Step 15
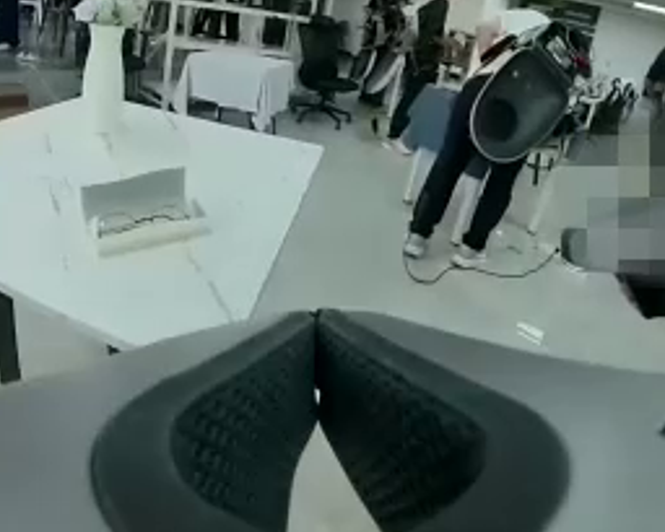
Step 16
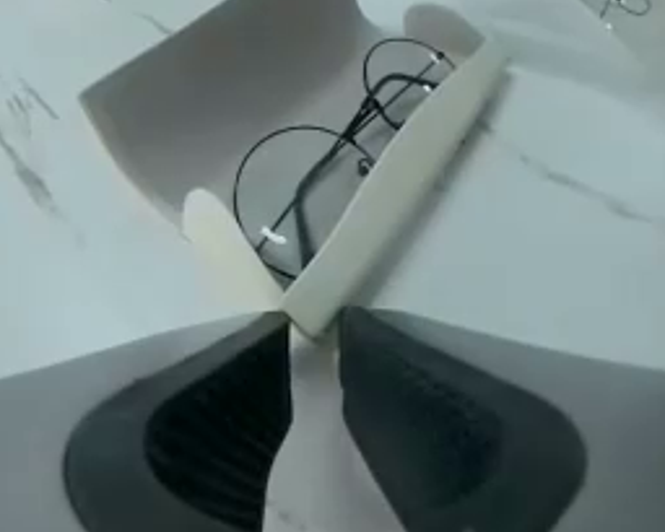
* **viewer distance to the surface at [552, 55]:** 0.19 meters
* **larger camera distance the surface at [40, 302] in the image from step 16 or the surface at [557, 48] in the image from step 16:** The surface at [557, 48] in the image from step 16
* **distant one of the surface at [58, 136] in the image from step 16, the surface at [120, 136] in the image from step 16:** The surface at [58, 136] in the image from step 16
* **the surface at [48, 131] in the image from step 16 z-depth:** 0.17 meters
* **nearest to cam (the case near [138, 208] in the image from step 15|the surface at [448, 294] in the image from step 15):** The case near [138, 208] in the image from step 15
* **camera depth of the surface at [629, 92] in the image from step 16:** 0.17 meters
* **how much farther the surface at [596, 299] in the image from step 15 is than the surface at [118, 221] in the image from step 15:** 1.57 meters
